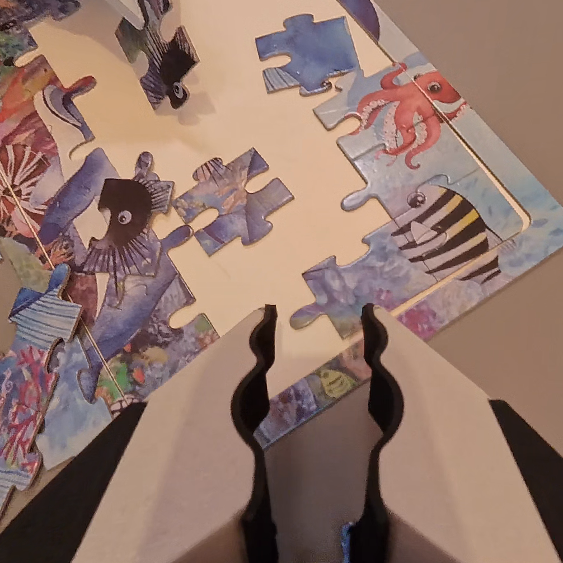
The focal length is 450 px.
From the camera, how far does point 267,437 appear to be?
0.174 meters

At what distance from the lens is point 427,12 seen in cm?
24.4

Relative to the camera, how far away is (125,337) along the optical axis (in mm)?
201

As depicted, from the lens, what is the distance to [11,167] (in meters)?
0.245

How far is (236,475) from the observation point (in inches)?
2.87
